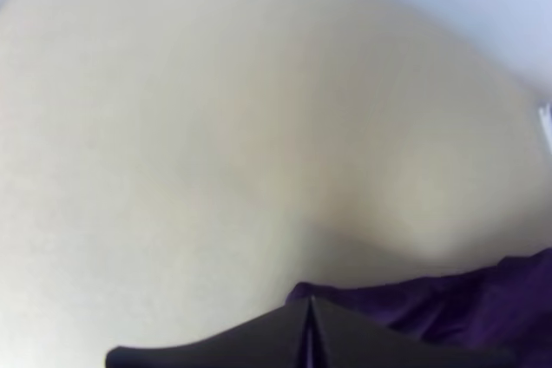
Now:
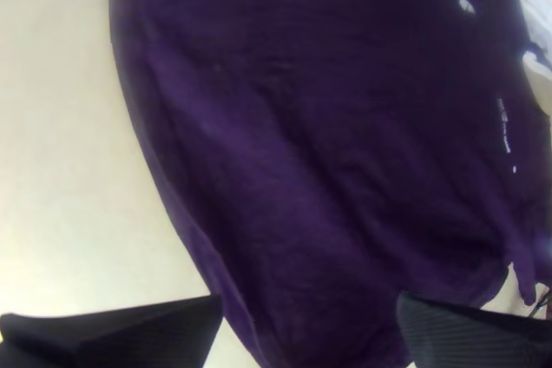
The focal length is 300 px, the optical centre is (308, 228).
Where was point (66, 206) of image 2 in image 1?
hidden
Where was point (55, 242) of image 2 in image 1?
out of view
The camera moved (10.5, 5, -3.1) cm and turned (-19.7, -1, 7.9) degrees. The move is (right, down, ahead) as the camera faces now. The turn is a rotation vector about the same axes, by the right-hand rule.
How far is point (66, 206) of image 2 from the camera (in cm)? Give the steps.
In image 1: hidden, so can't triangulate
Estimated depth ≈ 17.2 cm
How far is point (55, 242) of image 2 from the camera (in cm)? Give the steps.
In image 1: out of view, so can't triangulate
Estimated depth ≈ 16.9 cm
